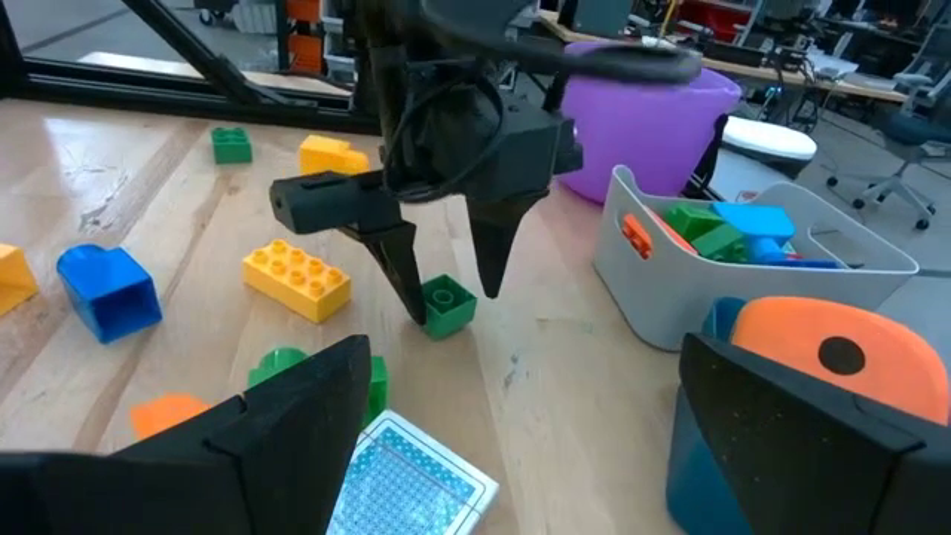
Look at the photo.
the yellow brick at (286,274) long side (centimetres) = 6.7
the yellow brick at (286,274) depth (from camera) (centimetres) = 30.2
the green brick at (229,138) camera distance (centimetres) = 43.9
